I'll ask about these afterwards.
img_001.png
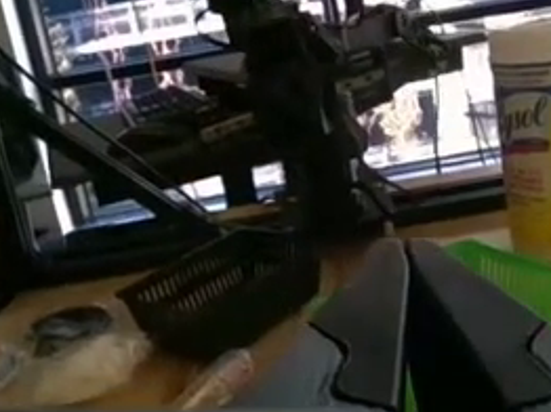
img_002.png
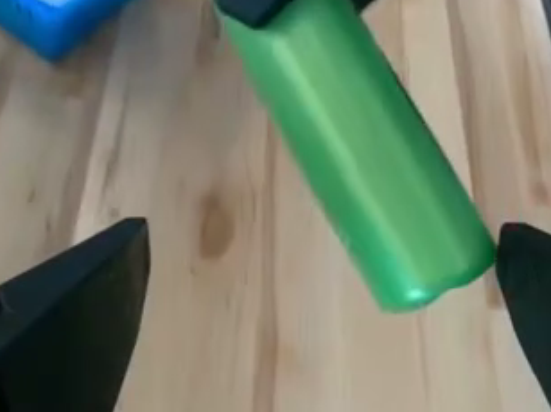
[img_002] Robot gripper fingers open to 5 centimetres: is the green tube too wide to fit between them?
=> no
